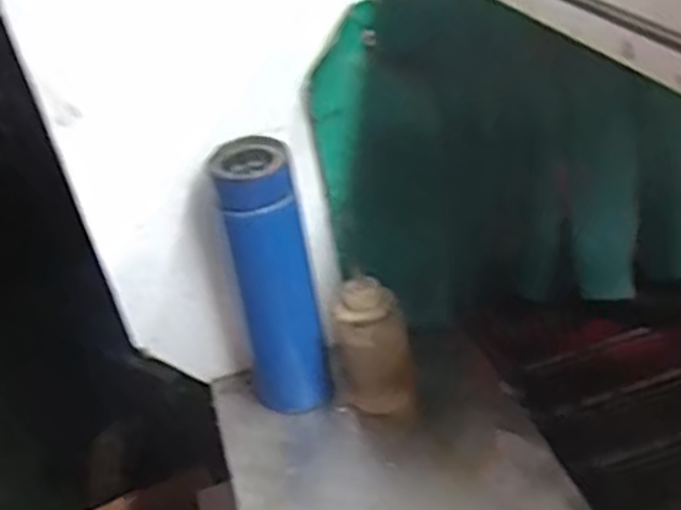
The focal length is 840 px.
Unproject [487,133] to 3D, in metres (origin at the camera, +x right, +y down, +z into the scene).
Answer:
(0.125, -0.103, 0.714)

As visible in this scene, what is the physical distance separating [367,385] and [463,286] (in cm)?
15.0

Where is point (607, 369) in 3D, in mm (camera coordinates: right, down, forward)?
(228, 97, 712)

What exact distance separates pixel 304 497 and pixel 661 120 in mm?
421

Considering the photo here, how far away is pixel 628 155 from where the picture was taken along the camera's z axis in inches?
27.65

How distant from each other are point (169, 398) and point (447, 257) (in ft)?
2.55

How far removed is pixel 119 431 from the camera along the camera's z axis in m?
1.42

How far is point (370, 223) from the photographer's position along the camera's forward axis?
2.404 ft

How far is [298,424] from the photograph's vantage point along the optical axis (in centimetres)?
70.1

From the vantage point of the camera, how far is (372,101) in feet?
2.23

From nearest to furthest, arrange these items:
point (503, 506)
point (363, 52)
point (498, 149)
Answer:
point (503, 506)
point (363, 52)
point (498, 149)

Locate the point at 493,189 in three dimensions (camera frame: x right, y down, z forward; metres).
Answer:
(0.134, -0.057, 0.731)

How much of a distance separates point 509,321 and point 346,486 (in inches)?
8.97

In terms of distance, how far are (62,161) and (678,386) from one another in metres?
0.53

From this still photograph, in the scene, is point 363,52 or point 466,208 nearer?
point 363,52

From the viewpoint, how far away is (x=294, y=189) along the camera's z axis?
24.94 inches

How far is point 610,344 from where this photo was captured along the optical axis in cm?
73.8

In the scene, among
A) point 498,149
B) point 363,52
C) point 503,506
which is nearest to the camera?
point 503,506

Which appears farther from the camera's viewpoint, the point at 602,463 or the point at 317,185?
the point at 317,185

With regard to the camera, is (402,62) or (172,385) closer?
(402,62)

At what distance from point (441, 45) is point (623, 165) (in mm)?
185

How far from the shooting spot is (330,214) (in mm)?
717

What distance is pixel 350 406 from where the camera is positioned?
0.71 m
